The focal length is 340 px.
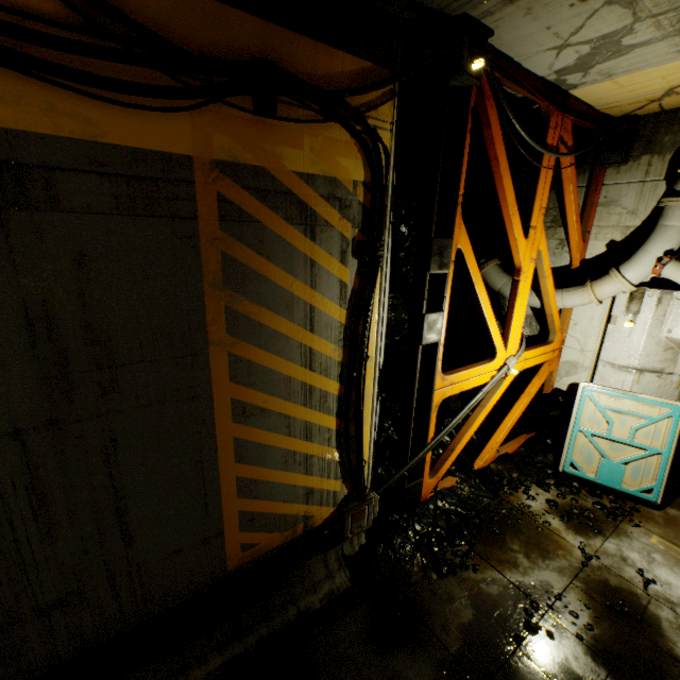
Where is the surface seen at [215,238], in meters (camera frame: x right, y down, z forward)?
(-1.10, -0.90, 3.00)

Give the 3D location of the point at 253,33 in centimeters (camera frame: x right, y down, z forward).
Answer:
(-70, -249, 277)

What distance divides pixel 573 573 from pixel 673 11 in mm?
7182

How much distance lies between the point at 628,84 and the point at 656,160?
198cm

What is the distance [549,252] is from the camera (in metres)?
8.05

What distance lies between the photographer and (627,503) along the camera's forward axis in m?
6.64

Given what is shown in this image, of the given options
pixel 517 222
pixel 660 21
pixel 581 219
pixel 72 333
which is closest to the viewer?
pixel 72 333

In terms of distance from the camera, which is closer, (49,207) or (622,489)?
(49,207)

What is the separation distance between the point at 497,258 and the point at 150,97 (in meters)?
7.82

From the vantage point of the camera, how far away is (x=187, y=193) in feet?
9.16

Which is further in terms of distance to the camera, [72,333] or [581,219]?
[581,219]

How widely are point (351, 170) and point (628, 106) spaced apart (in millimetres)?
6033

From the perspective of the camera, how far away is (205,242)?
2.96m

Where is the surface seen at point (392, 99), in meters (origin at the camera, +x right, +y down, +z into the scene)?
(0.56, -2.56, 3.62)

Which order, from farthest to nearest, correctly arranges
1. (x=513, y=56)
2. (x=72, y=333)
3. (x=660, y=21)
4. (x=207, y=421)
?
(x=513, y=56)
(x=660, y=21)
(x=207, y=421)
(x=72, y=333)

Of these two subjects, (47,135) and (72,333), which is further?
(72,333)

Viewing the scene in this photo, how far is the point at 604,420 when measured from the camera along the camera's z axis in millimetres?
6871

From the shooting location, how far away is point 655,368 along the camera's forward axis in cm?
660

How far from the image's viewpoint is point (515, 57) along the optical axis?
14.9 feet

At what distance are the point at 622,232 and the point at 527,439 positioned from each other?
4953mm

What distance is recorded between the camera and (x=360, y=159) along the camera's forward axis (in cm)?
363

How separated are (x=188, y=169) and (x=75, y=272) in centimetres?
117

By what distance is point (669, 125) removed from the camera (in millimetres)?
6145
